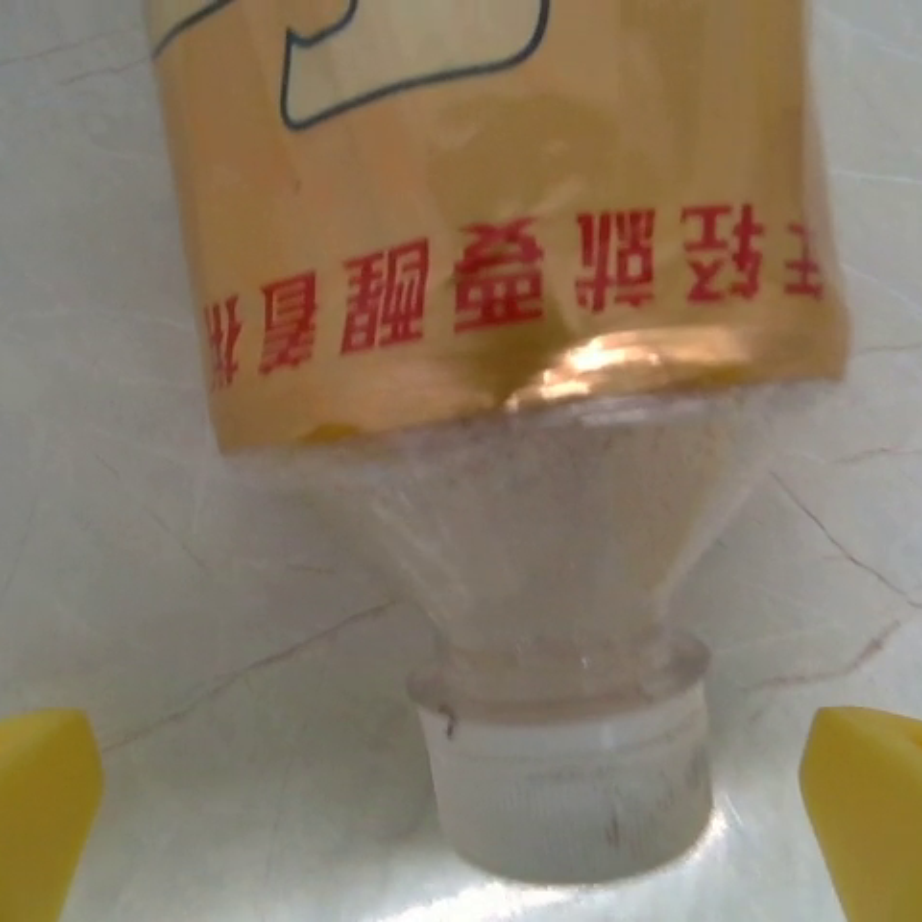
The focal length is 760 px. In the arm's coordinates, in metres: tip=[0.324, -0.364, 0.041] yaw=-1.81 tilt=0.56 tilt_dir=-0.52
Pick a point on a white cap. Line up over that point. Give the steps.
White cap: pixel (598, 798)
Going straight down, the gripper lands at: (450, 748)
Gap right in the image ~ 0.009 m
Gap up in the image ~ 0.002 m
Image right, in the arm's axes = (cos(yaw), sin(yaw)) = (cos(-1.81), sin(-1.81)) = (-0.237, -0.972)
Image up, in the arm's axes = (-sin(yaw), cos(yaw)) = (0.972, -0.237)
Move = gap right * image right + gap up * image up = 0.009 * (-0.237, -0.972) + 0.002 * (0.972, -0.237) = (0.000, -0.009) m
Goal = tip + move = (0.324, -0.364) + (0.000, -0.009) = (0.324, -0.373) m
Length of the move = sqrt(0.000**2 + (-0.009)**2) = 0.009 m
Lined up to begin with (within 0.02 m)? 0.009 < 0.02, so yes
